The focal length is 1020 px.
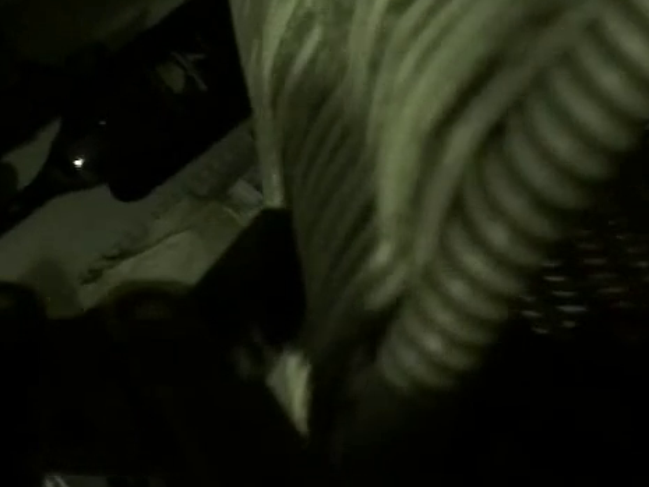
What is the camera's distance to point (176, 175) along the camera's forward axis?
1.838 meters

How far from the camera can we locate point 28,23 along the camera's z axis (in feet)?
5.683

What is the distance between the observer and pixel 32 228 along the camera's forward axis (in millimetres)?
1764

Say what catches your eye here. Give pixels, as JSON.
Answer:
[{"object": "basket", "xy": [554, 110]}]

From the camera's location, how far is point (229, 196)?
159.6 centimetres
